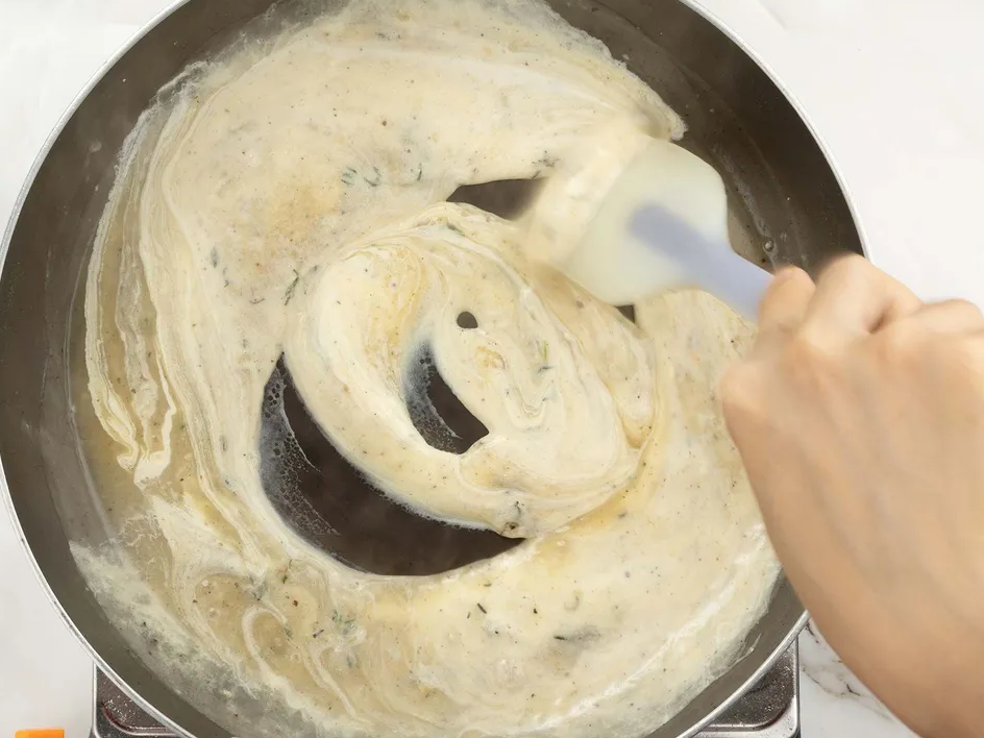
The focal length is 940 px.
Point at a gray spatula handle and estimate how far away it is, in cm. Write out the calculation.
Pixel: (703, 260)
Endpoints: (635, 213), (760, 300)
Size in pixels = √((760 - 635)² + (300 - 213)²) = 152 px
Actual size ≈ 4.9 cm
Depth = focal length × actual size / size in pixels = 940 × 4.9 / 152 = 30.3 cm
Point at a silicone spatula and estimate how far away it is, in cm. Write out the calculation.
Pixel: (666, 237)
Endpoints: (596, 216), (771, 276)
Size in pixels = √((771 - 596)² + (276 - 216)²) = 185 px
Actual size ≈ 6.3 cm
Depth = focal length × actual size / size in pixels = 940 × 6.3 / 185 = 32.0 cm
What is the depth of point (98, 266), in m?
0.367
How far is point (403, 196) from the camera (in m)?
0.376
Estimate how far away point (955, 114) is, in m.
0.370
